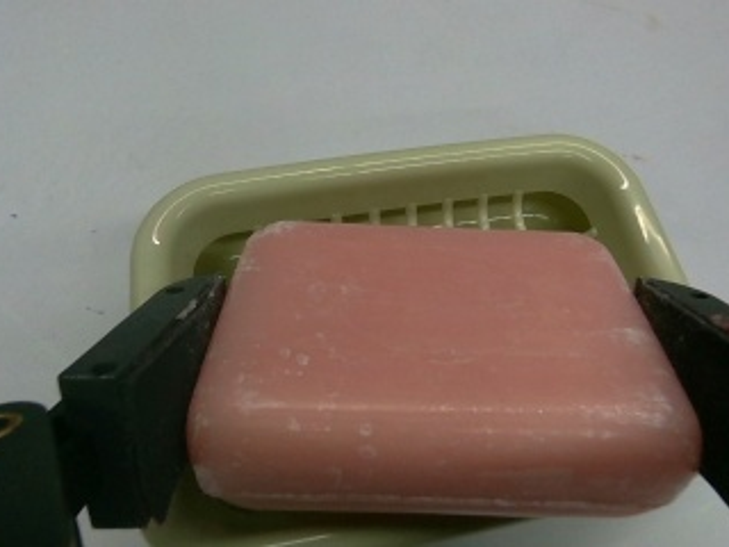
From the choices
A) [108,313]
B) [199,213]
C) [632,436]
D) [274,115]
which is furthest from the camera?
[274,115]

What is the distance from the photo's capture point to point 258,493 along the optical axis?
6.8cm

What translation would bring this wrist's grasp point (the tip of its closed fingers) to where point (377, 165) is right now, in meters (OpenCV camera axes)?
(-0.010, -0.034, 0.006)

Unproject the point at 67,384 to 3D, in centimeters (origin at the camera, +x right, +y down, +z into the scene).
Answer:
(-3.7, 1.4, 6.2)

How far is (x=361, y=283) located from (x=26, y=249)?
0.115m

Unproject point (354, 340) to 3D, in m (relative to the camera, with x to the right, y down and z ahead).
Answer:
(-0.001, 0.010, 0.073)

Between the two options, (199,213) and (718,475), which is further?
(199,213)

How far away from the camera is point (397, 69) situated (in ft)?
0.579

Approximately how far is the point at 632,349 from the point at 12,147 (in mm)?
180

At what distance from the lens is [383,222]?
13.0cm

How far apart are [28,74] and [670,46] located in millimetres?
234

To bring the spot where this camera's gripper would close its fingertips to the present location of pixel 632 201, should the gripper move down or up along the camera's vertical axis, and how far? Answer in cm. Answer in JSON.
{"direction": "up", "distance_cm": 2.5}

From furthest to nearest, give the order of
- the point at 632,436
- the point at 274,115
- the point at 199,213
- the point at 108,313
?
the point at 274,115 > the point at 108,313 > the point at 199,213 > the point at 632,436

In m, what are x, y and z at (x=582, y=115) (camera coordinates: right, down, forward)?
(0.076, -0.056, 0.171)

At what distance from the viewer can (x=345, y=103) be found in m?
0.169

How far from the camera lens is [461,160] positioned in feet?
0.398

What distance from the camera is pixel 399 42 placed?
182mm

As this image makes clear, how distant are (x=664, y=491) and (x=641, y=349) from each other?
0.064ft

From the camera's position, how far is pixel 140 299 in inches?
4.10

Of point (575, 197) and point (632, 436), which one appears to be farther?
point (575, 197)

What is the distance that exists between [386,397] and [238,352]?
23 millimetres

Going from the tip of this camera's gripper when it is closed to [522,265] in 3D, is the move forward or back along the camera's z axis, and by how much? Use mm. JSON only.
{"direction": "back", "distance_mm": 30}

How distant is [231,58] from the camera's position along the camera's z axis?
176 millimetres

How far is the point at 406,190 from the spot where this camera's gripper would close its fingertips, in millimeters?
30

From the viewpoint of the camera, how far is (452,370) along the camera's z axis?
2.73 inches

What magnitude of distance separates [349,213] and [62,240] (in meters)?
0.086
